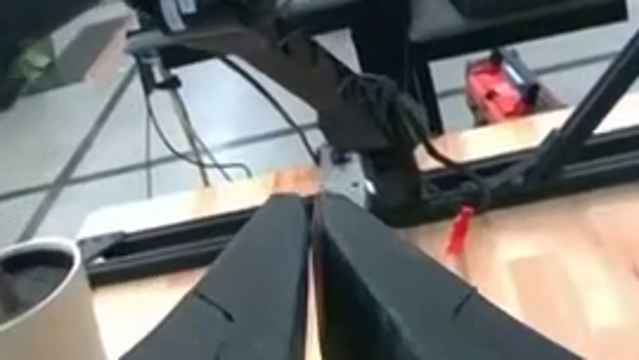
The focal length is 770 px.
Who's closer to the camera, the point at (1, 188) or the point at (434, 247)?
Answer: The nearer one is the point at (434, 247).
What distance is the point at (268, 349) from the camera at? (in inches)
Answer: I'd say 2.5 in.
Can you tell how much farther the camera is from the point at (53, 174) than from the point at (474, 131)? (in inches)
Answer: About 110.8 in.
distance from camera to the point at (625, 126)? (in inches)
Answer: That's 33.2 in.
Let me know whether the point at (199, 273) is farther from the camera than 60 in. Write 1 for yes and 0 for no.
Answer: 0
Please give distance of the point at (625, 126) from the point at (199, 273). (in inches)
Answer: Estimated: 18.9 in.
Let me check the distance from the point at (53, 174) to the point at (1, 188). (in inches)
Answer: About 11.4 in.
